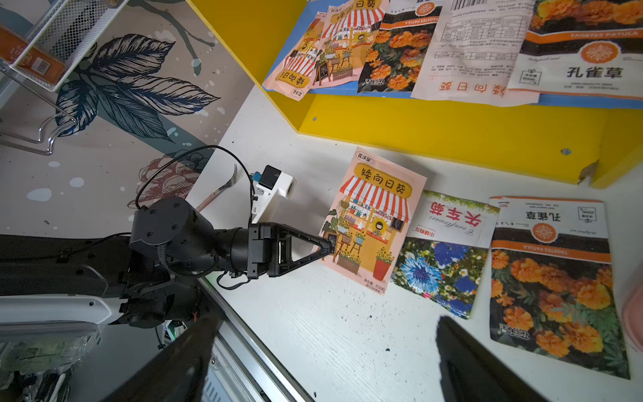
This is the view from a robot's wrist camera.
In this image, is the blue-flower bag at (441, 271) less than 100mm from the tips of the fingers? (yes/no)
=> no
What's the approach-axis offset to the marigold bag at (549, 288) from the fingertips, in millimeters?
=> Still 132mm.
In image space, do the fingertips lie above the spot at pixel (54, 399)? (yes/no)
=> Yes.
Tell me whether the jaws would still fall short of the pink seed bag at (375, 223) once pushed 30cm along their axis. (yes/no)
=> no
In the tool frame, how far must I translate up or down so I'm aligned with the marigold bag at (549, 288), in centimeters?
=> Move the gripper 11.8cm down.
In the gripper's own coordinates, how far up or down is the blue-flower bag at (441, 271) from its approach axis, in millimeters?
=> It's 139mm down.
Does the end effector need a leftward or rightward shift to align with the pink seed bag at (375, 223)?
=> Right!
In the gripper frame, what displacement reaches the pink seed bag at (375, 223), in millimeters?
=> It's 76mm right, 91mm down and 220mm forward.
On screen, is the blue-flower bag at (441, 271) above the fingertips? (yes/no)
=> Yes.
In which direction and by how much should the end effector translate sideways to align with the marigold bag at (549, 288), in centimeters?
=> That's 26.4cm right.
